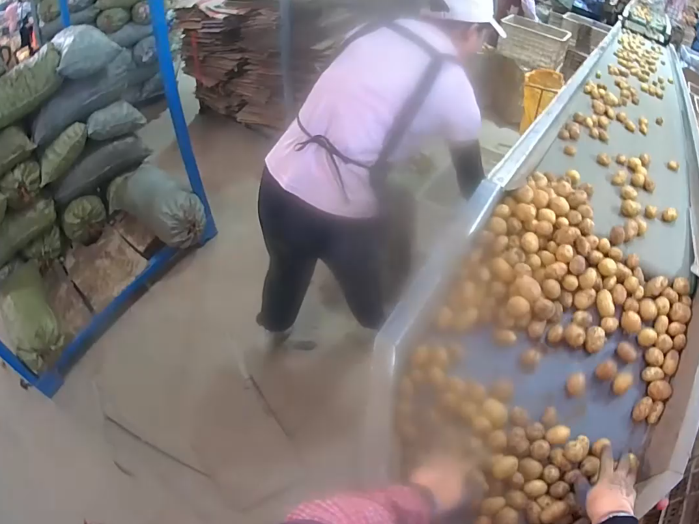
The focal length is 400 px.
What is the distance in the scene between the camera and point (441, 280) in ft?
2.529

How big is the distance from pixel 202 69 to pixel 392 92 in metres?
2.166

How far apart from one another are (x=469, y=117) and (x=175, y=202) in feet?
4.638

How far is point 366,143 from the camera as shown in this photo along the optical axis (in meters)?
0.943

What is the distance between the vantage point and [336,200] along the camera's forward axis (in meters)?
0.971

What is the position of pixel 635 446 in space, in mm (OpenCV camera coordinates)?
(514, 375, 560)

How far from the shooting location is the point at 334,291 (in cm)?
189.1

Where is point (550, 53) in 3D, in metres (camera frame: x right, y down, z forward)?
(1.462, -1.581, 2.448)

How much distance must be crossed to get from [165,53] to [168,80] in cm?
12.4

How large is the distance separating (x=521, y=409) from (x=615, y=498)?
24.4 centimetres

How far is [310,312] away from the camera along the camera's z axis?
1.818m

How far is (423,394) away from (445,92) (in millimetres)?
719

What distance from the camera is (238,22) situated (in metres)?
2.046

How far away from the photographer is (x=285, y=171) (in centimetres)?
101.2

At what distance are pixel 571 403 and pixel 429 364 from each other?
285 mm

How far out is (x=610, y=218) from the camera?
2.700 ft

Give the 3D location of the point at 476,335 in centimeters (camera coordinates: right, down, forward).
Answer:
(23.7, 14.3, 73.0)

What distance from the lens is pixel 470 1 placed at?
868 millimetres
